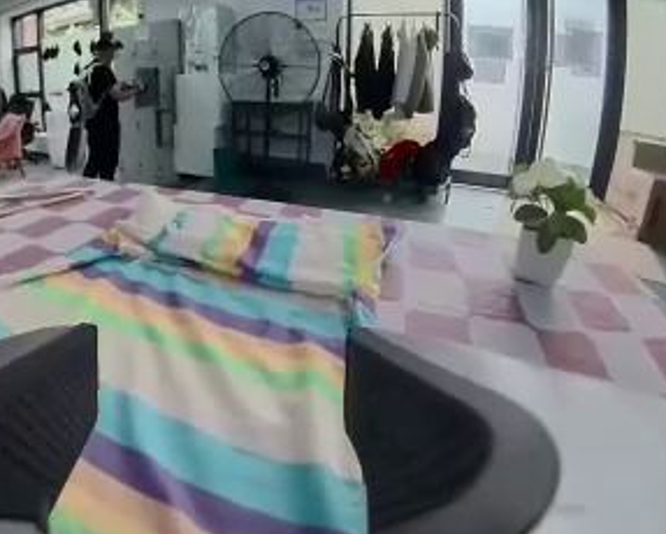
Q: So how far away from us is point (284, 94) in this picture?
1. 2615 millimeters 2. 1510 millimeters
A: 1.
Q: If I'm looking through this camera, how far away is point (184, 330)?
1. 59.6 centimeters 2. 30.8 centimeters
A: 2.
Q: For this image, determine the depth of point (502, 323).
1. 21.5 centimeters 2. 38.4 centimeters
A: 2.
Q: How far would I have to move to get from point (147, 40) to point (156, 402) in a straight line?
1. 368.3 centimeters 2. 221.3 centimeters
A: 1.
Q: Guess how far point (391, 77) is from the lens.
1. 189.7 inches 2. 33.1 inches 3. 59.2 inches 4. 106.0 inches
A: 4.
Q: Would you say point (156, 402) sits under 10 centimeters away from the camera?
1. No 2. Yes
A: 1.
